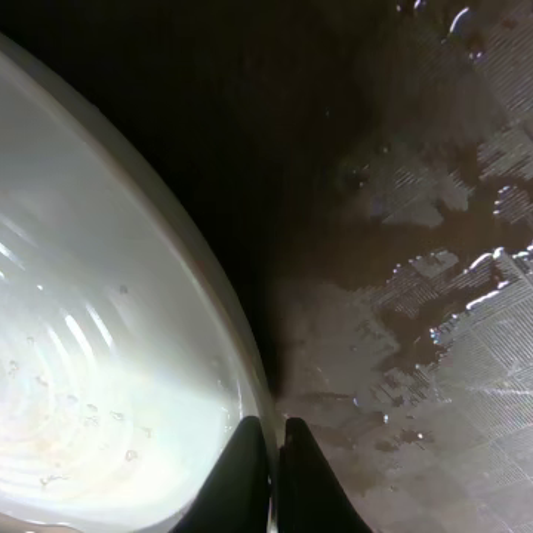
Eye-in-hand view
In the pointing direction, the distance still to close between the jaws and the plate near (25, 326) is 3 centimeters.
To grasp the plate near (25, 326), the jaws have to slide left.
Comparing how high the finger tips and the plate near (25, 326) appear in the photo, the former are lower.
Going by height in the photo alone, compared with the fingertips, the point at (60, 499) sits lower.
